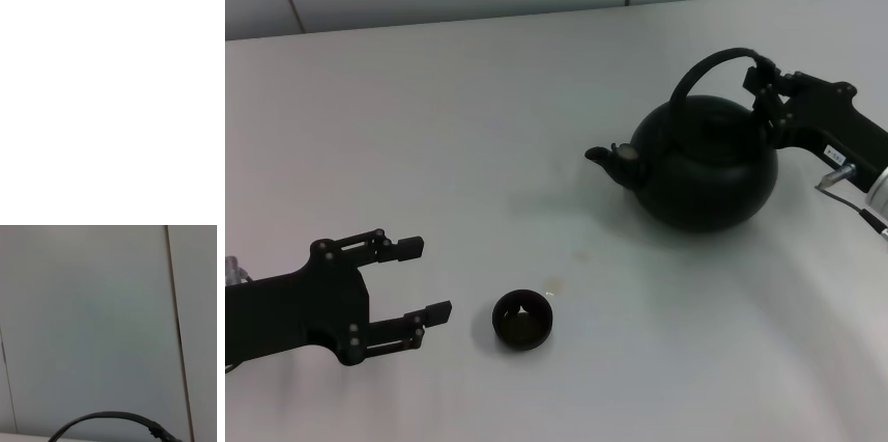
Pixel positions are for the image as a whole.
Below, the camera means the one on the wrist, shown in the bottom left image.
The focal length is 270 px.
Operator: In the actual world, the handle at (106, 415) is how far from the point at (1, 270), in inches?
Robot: 14.8 inches
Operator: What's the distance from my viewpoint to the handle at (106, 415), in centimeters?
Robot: 53.3 centimeters
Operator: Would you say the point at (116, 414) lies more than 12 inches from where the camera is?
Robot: yes
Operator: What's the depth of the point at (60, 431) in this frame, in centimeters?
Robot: 58.5 centimeters
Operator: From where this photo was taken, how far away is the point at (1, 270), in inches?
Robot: 23.7 inches
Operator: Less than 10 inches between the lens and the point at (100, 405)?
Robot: no
